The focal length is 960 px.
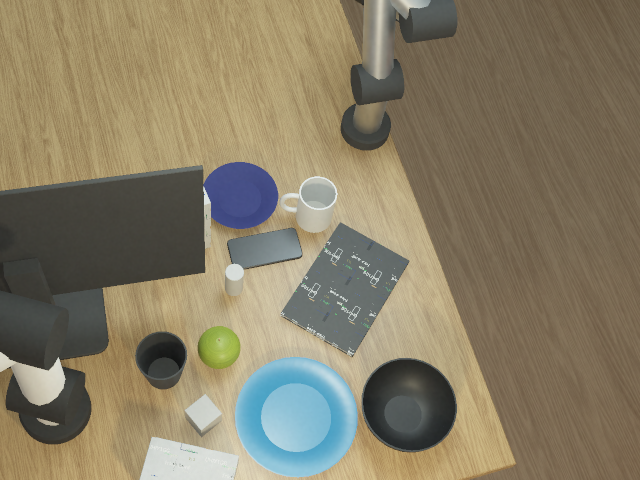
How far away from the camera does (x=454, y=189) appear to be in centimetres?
301.7

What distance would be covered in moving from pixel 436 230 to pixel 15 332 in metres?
1.768

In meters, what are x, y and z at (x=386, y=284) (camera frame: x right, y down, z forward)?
(0.133, 0.089, 1.911)

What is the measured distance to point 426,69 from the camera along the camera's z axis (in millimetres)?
3215

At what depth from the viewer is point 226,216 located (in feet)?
6.391

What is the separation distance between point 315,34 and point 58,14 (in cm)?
57.6

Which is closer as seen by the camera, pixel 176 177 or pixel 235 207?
pixel 176 177

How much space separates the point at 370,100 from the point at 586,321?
4.234ft

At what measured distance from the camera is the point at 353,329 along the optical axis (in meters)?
1.862

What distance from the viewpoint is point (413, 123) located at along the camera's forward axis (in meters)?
3.113

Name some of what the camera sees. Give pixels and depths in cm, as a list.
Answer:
- book (345, 289): 189.8 cm
- plate (296, 417): 178.2 cm

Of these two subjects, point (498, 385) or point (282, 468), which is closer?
point (282, 468)

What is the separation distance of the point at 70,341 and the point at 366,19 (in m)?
0.823

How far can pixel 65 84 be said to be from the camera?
81.13 inches

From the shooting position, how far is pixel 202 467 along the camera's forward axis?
1.668 meters

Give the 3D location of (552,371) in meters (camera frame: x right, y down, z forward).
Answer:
(0.673, 0.381, 2.776)

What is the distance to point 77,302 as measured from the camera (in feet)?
6.014

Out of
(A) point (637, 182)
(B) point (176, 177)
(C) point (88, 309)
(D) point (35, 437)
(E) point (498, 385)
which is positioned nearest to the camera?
(B) point (176, 177)
